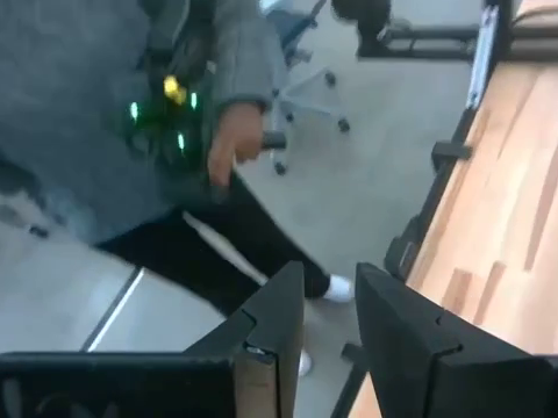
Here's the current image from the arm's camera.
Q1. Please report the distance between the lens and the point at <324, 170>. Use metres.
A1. Close to 1.838 m.

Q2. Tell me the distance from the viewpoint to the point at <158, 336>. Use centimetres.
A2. It's roughly 175.9 cm from the lens.

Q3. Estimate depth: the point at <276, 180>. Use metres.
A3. It's about 1.939 m away.

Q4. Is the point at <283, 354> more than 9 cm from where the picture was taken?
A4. no

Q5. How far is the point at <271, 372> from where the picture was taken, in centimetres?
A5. I'd estimate 5.3 cm.

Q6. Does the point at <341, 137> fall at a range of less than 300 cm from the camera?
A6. yes

